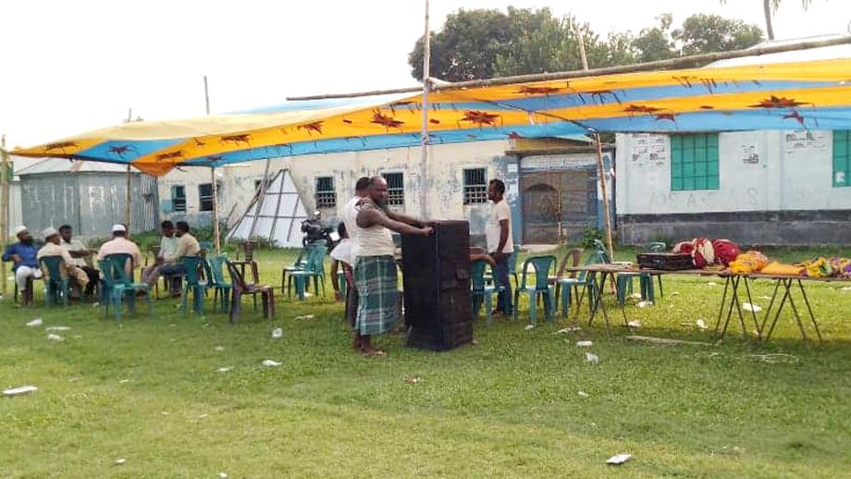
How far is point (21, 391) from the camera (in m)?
5.887
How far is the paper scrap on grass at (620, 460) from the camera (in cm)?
405.9
